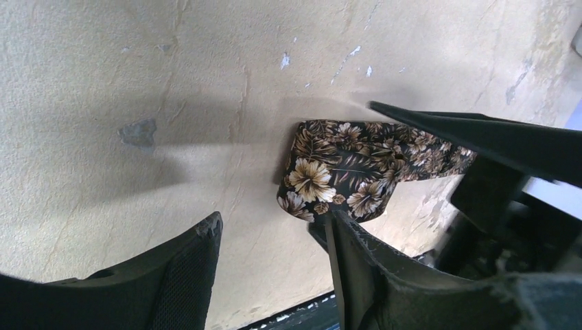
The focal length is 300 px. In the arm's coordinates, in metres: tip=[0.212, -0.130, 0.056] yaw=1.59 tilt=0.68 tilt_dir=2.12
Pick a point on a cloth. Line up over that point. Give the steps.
Cloth: pixel (350, 161)
Where the gripper would land: (238, 177)
Gap right in the image ≈ 0.049 m
Gap up in the image ≈ 0.016 m
Image right, in the arm's axes = (cos(yaw), sin(yaw)) = (cos(1.59), sin(1.59)) = (-0.019, 1.000)
Image up, in the arm's axes = (-sin(yaw), cos(yaw)) = (-1.000, -0.019)
Move = gap right × image right + gap up × image up = 0.049 × (-0.019, 1.000) + 0.016 × (-1.000, -0.019) = (-0.017, 0.049) m
Target = tip + move = (0.212, -0.130) + (-0.017, 0.049) = (0.195, -0.081) m
Distance to move = √((-0.017)² + 0.049²) = 0.052 m
Already lined up (within 0.02 m)? 0.052 ≥ 0.02, so no
